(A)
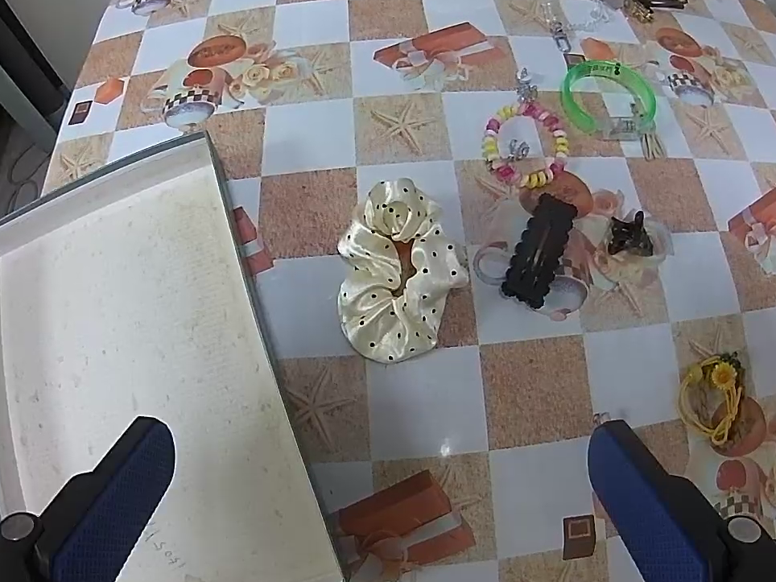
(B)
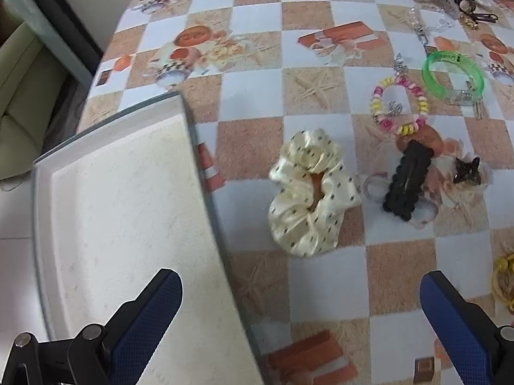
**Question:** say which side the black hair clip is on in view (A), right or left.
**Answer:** right

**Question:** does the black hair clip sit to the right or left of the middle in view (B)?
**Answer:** right

